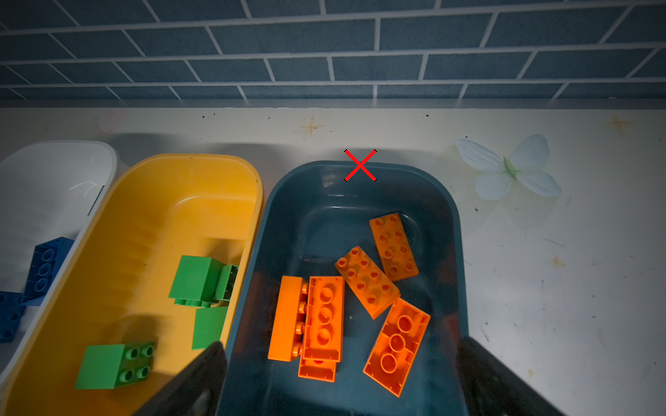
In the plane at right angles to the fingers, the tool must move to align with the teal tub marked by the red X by 2.3 centimeters to the right and 3.0 centimeters up.
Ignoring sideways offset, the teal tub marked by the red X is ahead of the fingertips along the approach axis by 15.0 centimeters.
